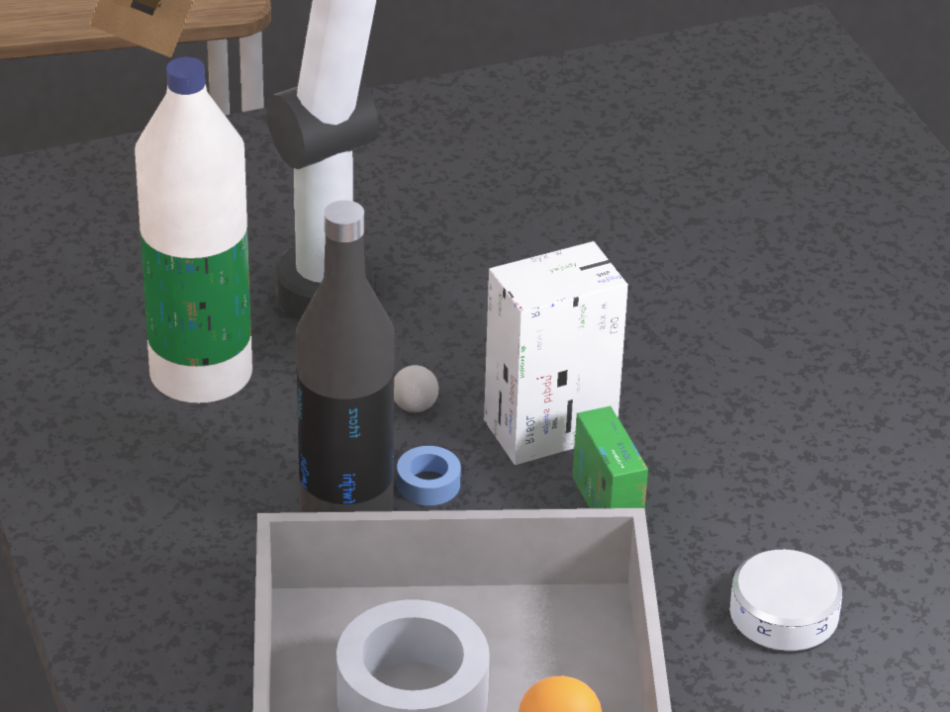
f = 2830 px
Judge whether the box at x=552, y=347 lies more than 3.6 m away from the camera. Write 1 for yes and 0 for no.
0

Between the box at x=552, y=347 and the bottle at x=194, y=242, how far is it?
0.30 m.

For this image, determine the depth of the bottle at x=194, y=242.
2.29 m.

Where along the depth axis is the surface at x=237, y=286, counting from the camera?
2.34 m.

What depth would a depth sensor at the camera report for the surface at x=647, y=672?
2.10 m.

